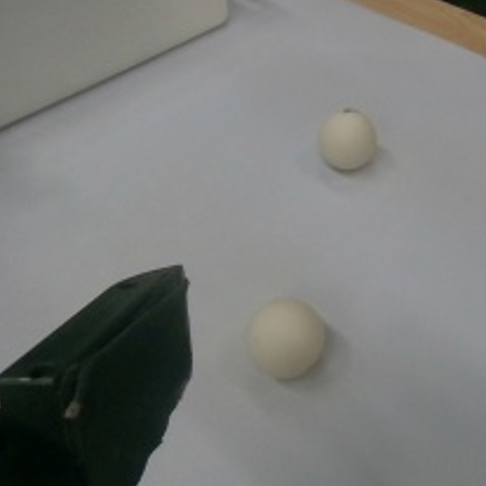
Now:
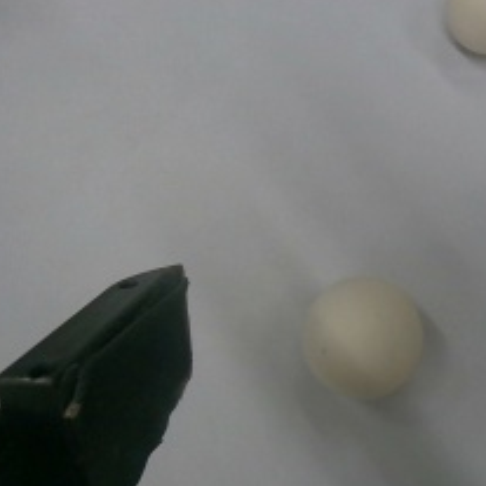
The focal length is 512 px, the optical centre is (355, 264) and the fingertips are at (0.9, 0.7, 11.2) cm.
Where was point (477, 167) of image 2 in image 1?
[358, 234]
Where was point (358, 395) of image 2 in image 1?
[284, 374]
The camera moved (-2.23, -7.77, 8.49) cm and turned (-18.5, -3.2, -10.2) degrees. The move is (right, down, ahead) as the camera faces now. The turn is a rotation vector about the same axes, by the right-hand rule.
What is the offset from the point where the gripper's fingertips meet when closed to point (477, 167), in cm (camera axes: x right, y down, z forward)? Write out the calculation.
Same point in image 1: (358, 234)
Lens distortion: small
Without the rotation = (358, 234) rotated by (18.5, 3.2, 10.2) degrees = (409, 63)
Shift in y = 63 - 167 = -104 px
Pixels from centre = 63 - 264 = -201 px
Depth = (focal length · move down - pixels from centre · move ahead) / shift = (512 · (-7.77) - (-201) · 8.49) / (-104) = (-3978.24 - (-1706.49)) / (-104) = -2271.75 / (-104) = 21.8 cm
Right of the camera = (x - centre x) · depth / focal length = (477 - 355) · 21.8 / 512 = 5.2 cm
Down from the camera = (y - centre y) · depth / focal length = (167 - 264) · 21.8 / 512 = -4.1 cm
Offset = (right, down, depth) - fingertips = (5.2, -4.1, 21.8) - (0.9, 0.7, 11.2) = (4.3, -4.8, 10.6) cm
If I closed now, would that point be between the fingertips? no
